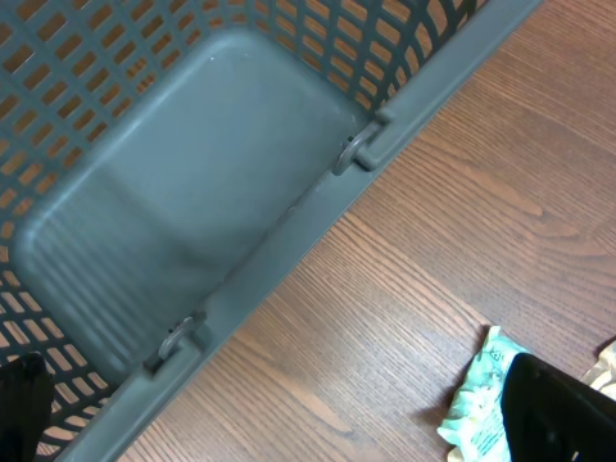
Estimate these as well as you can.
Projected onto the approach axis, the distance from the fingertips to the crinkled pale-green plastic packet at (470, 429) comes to 16.6 cm.
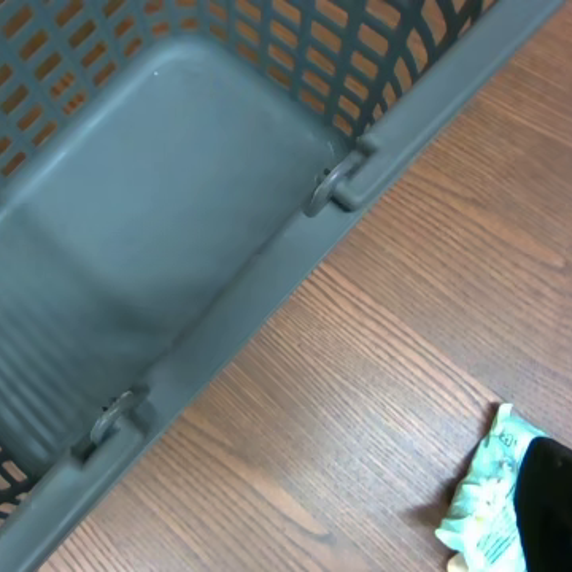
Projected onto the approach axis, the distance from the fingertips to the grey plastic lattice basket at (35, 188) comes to 37.1 cm.
